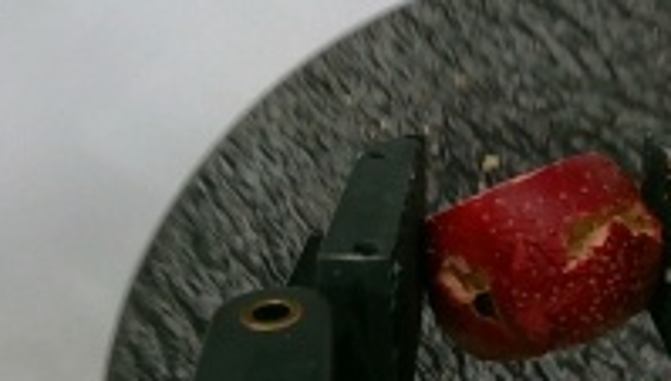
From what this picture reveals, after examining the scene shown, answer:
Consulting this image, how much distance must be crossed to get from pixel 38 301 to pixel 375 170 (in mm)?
215

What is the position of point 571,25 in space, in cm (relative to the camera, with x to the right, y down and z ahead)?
(7.0, -5.0, 20.9)

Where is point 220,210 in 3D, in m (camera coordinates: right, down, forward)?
(-0.033, 0.006, 0.231)

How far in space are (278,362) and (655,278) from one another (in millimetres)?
51

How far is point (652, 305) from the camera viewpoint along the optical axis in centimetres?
9.4

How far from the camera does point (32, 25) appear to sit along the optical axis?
44.5 cm

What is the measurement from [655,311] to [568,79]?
0.404ft

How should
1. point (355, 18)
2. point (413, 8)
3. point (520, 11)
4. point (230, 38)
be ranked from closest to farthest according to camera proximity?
point (520, 11)
point (413, 8)
point (355, 18)
point (230, 38)

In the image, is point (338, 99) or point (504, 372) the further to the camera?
point (338, 99)

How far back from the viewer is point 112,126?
0.332 metres

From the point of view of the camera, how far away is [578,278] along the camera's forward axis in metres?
0.084

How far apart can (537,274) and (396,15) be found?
0.569 ft

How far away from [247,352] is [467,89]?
165mm

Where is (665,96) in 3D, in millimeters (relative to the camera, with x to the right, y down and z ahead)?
(88, -25, 182)

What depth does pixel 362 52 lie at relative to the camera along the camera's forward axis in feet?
0.799

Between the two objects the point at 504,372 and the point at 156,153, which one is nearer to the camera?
the point at 504,372

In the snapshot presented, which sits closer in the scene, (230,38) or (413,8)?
(413,8)

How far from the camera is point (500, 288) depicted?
8.6cm

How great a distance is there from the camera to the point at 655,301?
92 mm

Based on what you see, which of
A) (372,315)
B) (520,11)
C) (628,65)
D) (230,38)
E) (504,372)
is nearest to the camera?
(372,315)

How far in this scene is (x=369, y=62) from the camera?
241 mm

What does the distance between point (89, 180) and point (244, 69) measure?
75mm

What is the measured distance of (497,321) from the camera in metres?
0.087
